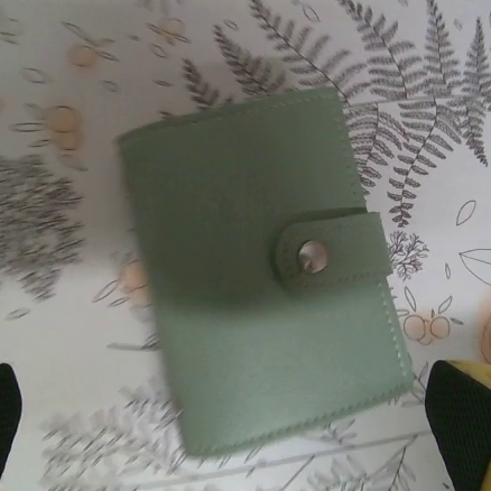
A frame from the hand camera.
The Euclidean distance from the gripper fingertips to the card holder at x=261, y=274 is 0.049 metres.
